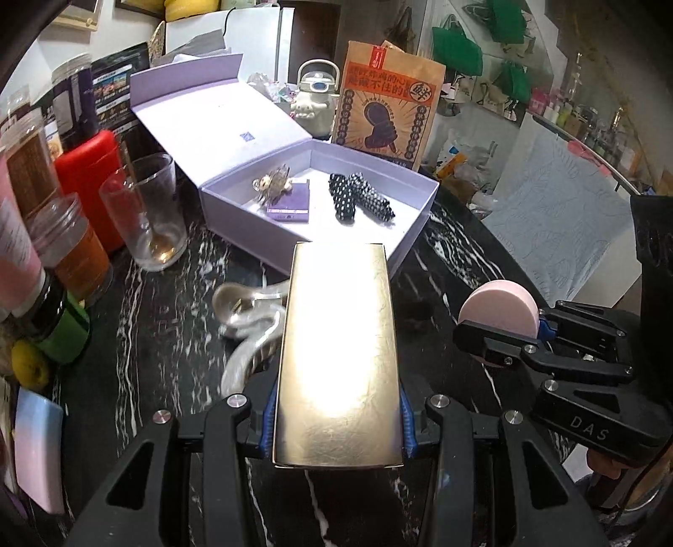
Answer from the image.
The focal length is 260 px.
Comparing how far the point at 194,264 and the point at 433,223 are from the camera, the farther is the point at 433,223.
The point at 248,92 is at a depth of 34.7 cm.
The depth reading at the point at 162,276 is 23.8 cm.
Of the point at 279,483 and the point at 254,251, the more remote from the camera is the point at 254,251.
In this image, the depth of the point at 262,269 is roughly 26.1 cm.
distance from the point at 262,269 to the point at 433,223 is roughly 25.3 cm
